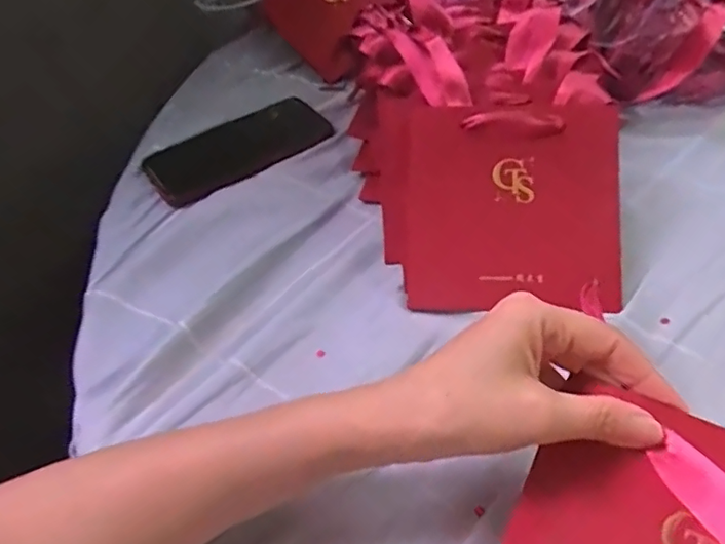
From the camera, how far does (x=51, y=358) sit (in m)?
0.69

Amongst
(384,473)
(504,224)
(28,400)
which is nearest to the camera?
(384,473)

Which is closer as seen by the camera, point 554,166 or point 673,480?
point 673,480

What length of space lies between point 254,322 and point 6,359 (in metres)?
0.41

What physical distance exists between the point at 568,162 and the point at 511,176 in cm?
3.8

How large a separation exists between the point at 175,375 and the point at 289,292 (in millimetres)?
93

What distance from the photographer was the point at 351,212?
18.74 inches

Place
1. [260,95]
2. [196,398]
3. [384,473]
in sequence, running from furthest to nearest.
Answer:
[260,95] > [196,398] > [384,473]

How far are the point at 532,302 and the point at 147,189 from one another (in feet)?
1.23

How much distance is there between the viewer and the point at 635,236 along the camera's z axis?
0.42 meters

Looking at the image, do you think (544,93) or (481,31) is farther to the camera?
(481,31)

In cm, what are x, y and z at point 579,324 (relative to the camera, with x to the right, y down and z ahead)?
(9.2, 2.3, 25.0)

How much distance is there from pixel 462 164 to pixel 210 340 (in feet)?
0.68

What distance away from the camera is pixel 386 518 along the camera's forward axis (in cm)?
30.2

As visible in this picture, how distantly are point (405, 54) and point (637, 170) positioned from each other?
8.32 inches

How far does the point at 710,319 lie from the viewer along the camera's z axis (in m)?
0.38

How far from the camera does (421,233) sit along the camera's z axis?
1.327ft

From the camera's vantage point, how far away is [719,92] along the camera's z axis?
53.0 centimetres

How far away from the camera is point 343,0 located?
2.084 ft

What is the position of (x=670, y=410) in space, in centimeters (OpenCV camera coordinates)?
(12.9, 5.8, 24.7)

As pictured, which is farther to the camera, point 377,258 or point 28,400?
point 28,400

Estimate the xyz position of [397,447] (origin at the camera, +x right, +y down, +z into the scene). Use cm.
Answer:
(1.5, 7.3, 24.5)

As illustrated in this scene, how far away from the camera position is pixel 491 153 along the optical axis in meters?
0.40
